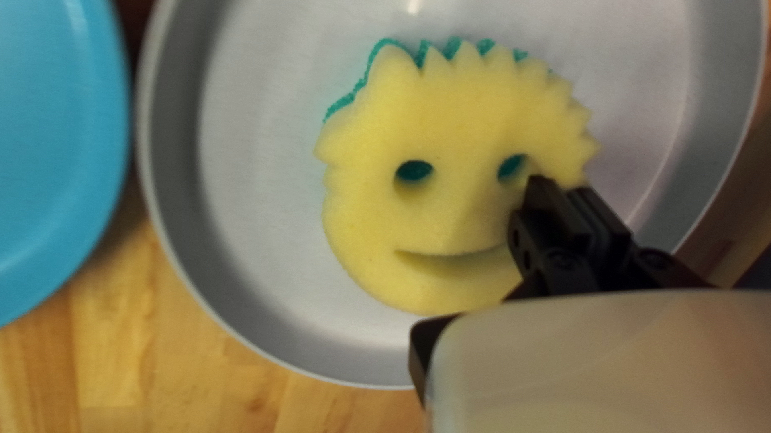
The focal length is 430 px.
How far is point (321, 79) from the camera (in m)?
0.158
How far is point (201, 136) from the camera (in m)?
0.159
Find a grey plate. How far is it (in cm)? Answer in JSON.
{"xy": [180, 208], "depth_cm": 16.0}
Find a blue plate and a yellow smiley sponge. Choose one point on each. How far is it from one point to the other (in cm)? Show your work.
Blue plate: at (57, 160), depth ~ 15.2 cm
Yellow smiley sponge: at (418, 208), depth ~ 14.7 cm
Offset across the image ~ 12.9 cm
Depth offset = 15.2 - 14.7 = 0.5 cm
Straight-line distance = sqrt(offset across the image**2 + depth offset**2) = sqrt(12.9**2 + 0.5**2) = 12.9 cm
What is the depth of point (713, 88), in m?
0.189
